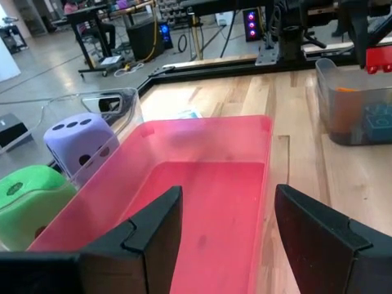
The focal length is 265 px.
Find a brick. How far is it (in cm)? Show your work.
Pixel: (384, 57)
Endpoints: (381, 46), (384, 71)
Size in the image = √((384 − 381)² + (71 − 46)²) = 25 px
True size ≈ 2.7 cm
Depth = focal length × true size ÷ size in the image = 265 × 2.7 ÷ 25 = 28.6 cm
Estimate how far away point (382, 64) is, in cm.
29.5
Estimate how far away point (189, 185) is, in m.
0.348
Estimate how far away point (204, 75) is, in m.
0.683
